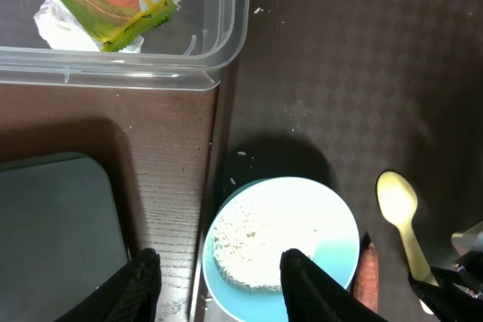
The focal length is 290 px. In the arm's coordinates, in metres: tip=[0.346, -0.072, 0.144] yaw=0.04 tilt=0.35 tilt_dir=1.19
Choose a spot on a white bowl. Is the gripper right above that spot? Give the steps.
White bowl: at (341, 234)
Spot straight below the gripper: (190, 177)
Error right in the image ≈ 0.119 m
Error up in the image ≈ -0.042 m
Image right, in the arm's axes = (cos(yaw), sin(yaw)) = (cos(0.04), sin(0.04)) = (0.999, 0.040)
Image up, in the arm's axes = (-sin(yaw), cos(yaw)) = (-0.040, 0.999)
Move = error right × image right + error up × image up = 0.119 × (0.999, 0.040) + (-0.042) × (-0.040, 0.999) = (0.121, -0.037) m
Target = tip + move = (0.346, -0.072) + (0.121, -0.037) = (0.467, -0.109) m
Distance to move = √(0.121² + (-0.037)²) = 0.127 m
Lined up (within 0.02 m)? 0.127 ≥ 0.02, so no
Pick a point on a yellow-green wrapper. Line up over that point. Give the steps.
Yellow-green wrapper: at (114, 18)
Spot straight below the gripper: (190, 177)
Error right in the image ≈ -0.048 m
Error up in the image ≈ 0.108 m
Image right, in the arm's axes = (cos(yaw), sin(yaw)) = (cos(0.04), sin(0.04)) = (0.999, 0.040)
Image up, in the arm's axes = (-sin(yaw), cos(yaw)) = (-0.040, 0.999)
Move = error right × image right + error up × image up = -0.048 × (0.999, 0.040) + 0.108 × (-0.040, 0.999) = (-0.052, 0.106) m
Target = tip + move = (0.346, -0.072) + (-0.052, 0.106) = (0.294, 0.034) m
Distance to move = √((-0.052)² + 0.106²) = 0.118 m
Lined up before moving (within 0.02 m)? 0.118 ≥ 0.02, so no
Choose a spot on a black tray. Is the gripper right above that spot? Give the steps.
Black tray: at (21, 233)
Spot straight below the gripper: (190, 177)
Error right in the image ≈ -0.136 m
Error up in the image ≈ -0.043 m
Image right, in the arm's axes = (cos(yaw), sin(yaw)) = (cos(0.04), sin(0.04)) = (0.999, 0.040)
Image up, in the arm's axes = (-sin(yaw), cos(yaw)) = (-0.040, 0.999)
Move = error right × image right + error up × image up = -0.136 × (0.999, 0.040) + (-0.043) × (-0.040, 0.999) = (-0.134, -0.048) m
Target = tip + move = (0.346, -0.072) + (-0.134, -0.048) = (0.212, -0.120) m
Distance to move = √((-0.134)² + (-0.048)²) = 0.142 m
Lined up (within 0.02 m)? 0.142 ≥ 0.02, so no
